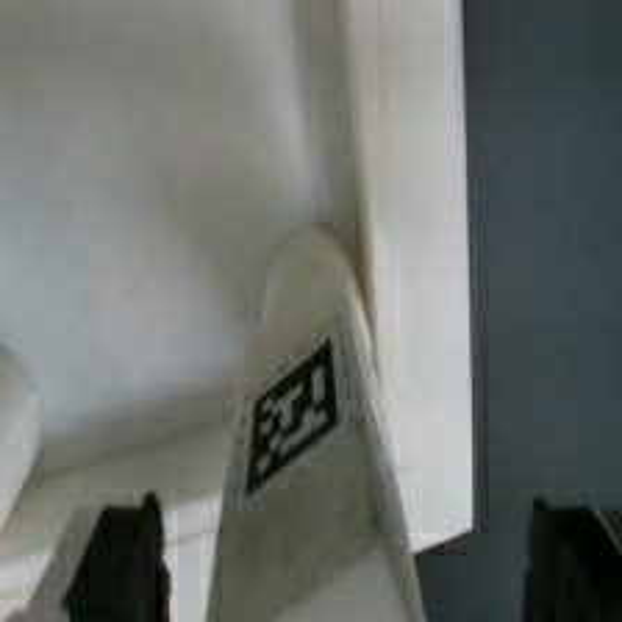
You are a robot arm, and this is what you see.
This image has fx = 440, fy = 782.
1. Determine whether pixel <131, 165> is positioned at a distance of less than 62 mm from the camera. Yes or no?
No.
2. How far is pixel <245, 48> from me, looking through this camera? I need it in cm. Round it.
Around 13 cm.
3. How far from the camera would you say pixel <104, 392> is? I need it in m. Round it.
Around 0.16 m.
